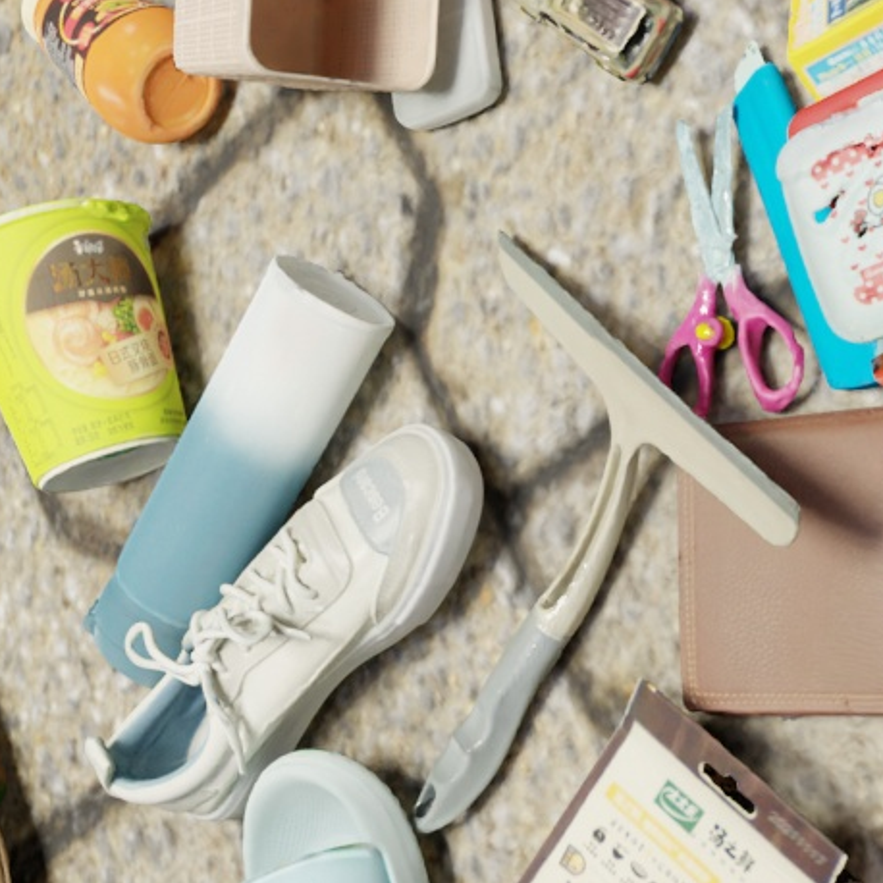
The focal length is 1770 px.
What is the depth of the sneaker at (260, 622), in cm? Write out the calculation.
Edges: (460, 439), (112, 797)
True size across the view ≈ 22.9 cm
Apparent size = √((460 - 112)² + (797 - 439)²) = 499 px
Depth = focal length × true size / apparent size = 1770 × 22.9 / 499 = 81.2 cm
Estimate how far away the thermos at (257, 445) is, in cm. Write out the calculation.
Edges: (339, 272), (129, 679)
True size across the view ≈ 22.0 cm
Apparent size = √((339 - 129)² + (679 - 272)²) = 458 px
Depth = focal length × true size / apparent size = 1770 × 22.0 / 458 = 85.0 cm
